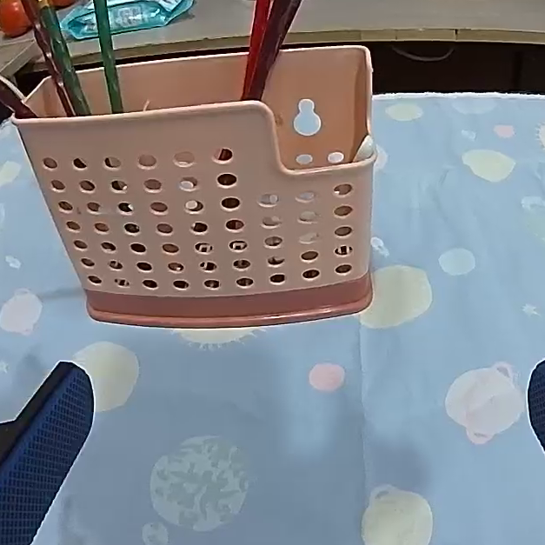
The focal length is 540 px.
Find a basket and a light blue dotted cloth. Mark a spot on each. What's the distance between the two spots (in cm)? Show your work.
Basket: pixel (199, 208), depth ~ 27.1 cm
Light blue dotted cloth: pixel (305, 541), depth ~ 21.7 cm
Gap in the image plane ~ 16.3 cm
Depth gap = 27.1 - 21.7 = 5.4 cm
Straight-line distance = sqrt(gap in the image plane**2 + depth gap**2) = sqrt(16.3**2 + 5.4**2) = 17.2 cm
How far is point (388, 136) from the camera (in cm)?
46.4
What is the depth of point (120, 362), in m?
0.298
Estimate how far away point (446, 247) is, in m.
0.355
